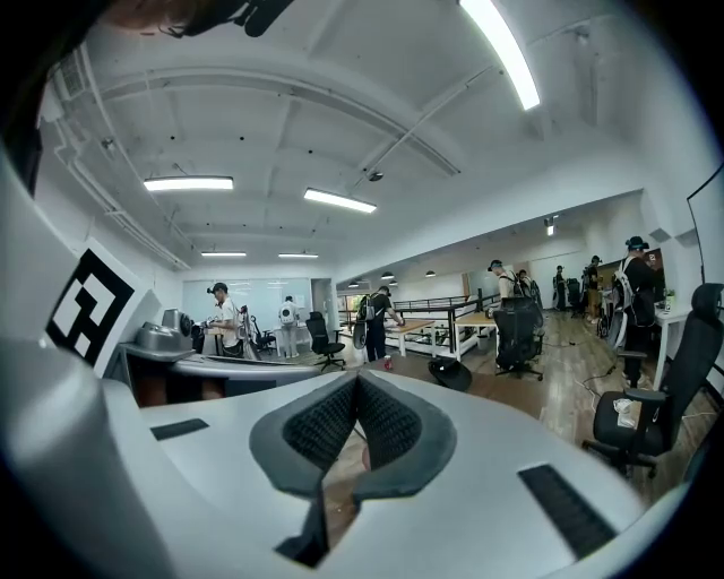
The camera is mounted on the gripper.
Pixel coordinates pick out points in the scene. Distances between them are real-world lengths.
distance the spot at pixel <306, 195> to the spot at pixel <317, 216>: 2.2m
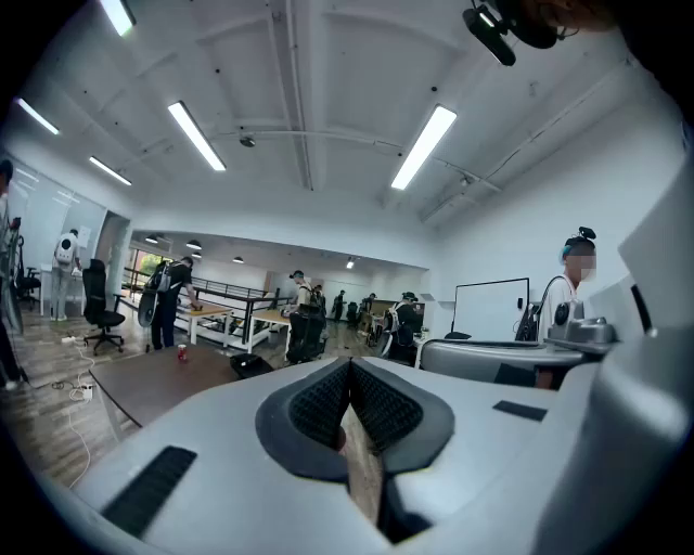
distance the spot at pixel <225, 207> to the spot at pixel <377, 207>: 3.2m
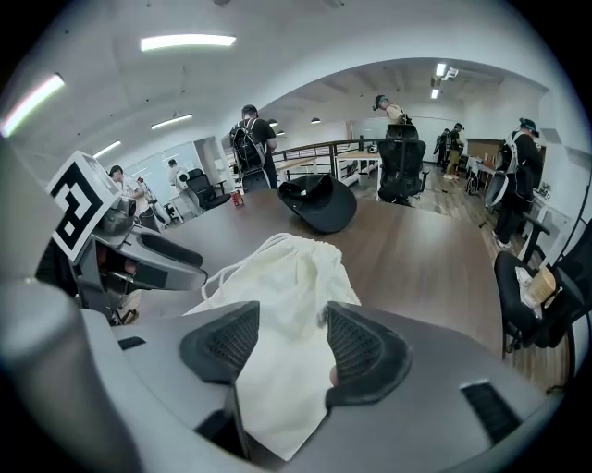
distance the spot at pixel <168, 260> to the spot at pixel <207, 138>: 5.9m
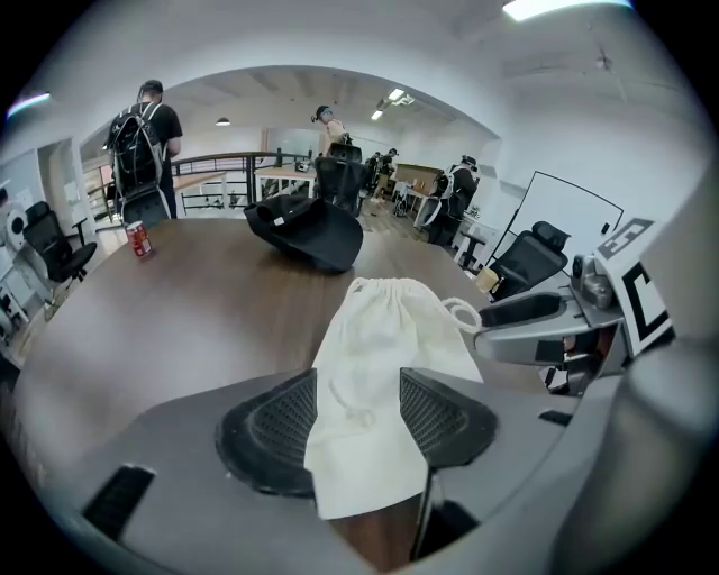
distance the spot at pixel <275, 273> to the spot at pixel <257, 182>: 2.2m
